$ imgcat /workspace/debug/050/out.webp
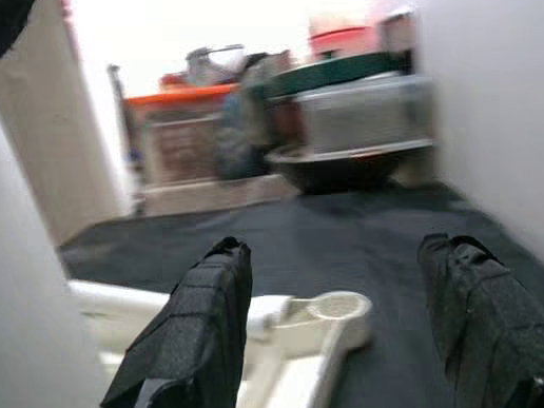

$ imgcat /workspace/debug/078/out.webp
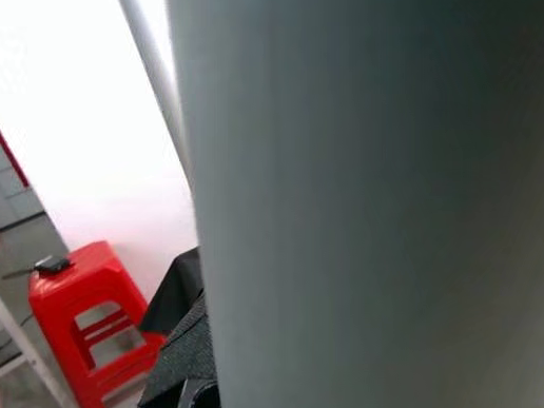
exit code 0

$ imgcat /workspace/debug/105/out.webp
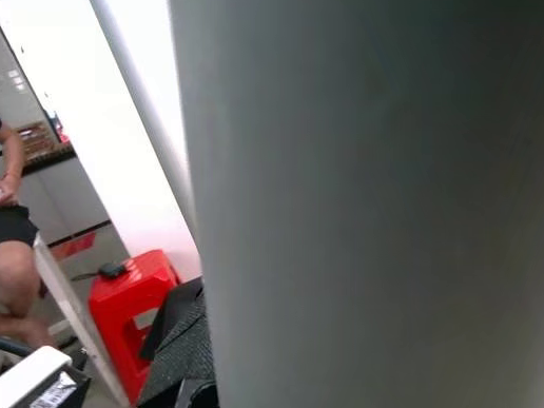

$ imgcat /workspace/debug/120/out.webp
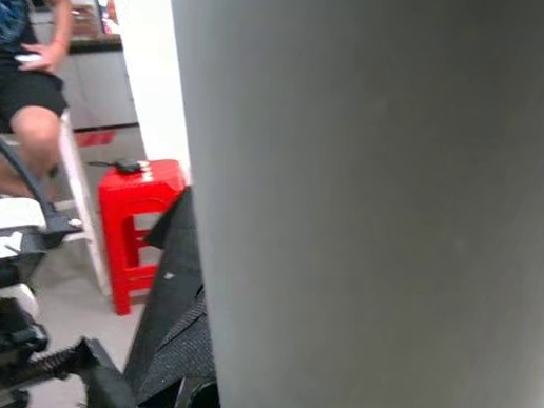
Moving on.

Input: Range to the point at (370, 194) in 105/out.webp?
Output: about 4.3 cm
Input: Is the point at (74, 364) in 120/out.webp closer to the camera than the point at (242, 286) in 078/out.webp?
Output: nope
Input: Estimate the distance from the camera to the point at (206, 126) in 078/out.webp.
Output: about 4.9 cm
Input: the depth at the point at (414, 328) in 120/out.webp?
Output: about 4.5 cm
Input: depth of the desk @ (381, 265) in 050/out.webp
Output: about 60.0 cm
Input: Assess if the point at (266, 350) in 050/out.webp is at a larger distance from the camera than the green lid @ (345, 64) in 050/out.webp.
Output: nope
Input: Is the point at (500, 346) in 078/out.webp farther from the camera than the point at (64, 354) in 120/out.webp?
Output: nope
